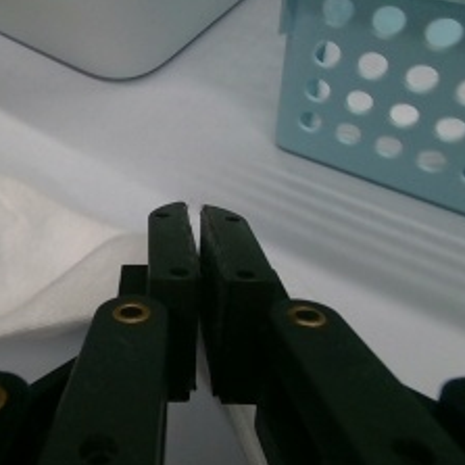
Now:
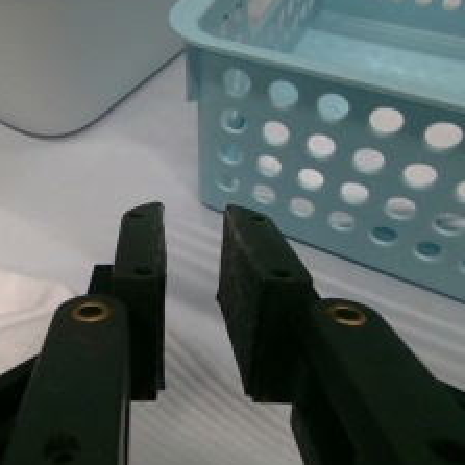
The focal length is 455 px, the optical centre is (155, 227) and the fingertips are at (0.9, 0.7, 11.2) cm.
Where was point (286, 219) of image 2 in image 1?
[368, 161]
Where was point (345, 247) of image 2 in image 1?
[430, 189]
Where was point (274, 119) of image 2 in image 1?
[373, 50]
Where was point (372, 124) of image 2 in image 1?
out of view
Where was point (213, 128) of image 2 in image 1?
[302, 62]
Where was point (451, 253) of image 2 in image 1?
out of view
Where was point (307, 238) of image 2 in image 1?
[389, 181]
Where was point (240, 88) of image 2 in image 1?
[341, 17]
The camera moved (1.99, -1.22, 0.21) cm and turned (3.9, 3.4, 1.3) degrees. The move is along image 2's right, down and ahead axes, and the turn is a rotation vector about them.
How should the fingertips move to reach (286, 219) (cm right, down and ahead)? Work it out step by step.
Match in image 1: (368, 161)
Lens distortion: small
With the camera's turn undone = (368, 161) rotated by (-3.9, -3.4, -1.3) degrees = (333, 189)
Parallax in x = 333 − 286 = 47 px
Pixels from centre = 333 − 155 = 178 px
Depth = (focal length × move right − pixels from centre × move ahead) ÷ parallax = (455 × 1.99 − 178 × 0.21) ÷ 47 = (905.45 − 37.38) ÷ 47 = 868.07 ÷ 47 = 18.5 cm
Right of the camera = (x − centre x) × depth ÷ focal length = (286 − 155) × 18.5 ÷ 455 = 5.3 cm
Down from the camera = (y − centre y) × depth ÷ focal length = (219 − 227) × 18.5 ÷ 455 = -0.3 cm
Offset = (right, down, depth) − fingertips = (5.3, -0.3, 18.5) − (0.9, 0.7, 11.2) = (4.4, -1.0, 7.3) cm
If I closed now, would that point be between the fingertips? no
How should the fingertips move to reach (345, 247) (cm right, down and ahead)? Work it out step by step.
Match in image 1: (430, 189)
Lens distortion: small
With the camera's turn undone = (430, 189) rotated by (-3.9, -3.4, -1.3) degrees = (393, 215)
Parallax in x = 393 − 345 = 48 px
Pixels from centre = 393 − 155 = 238 px
Depth = (focal length × move right − pixels from centre × move ahead) ÷ parallax = (455 × 1.99 − 238 × 0.21) ÷ 48 = (905.45 − 49.98) ÷ 48 = 855.47 ÷ 48 = 17.8 cm
Right of the camera = (x − centre x) × depth ÷ focal length = (345 − 155) × 17.8 ÷ 455 = 7.4 cm
Down from the camera = (y − centre y) × depth ÷ focal length = (247 − 227) × 17.8 ÷ 455 = 0.8 cm
Offset = (right, down, depth) − fingertips = (7.4, 0.8, 17.8) − (0.9, 0.7, 11.2) = (6.5, 0.1, 6.6) cm
If I closed now, would that point be between the fingertips? no
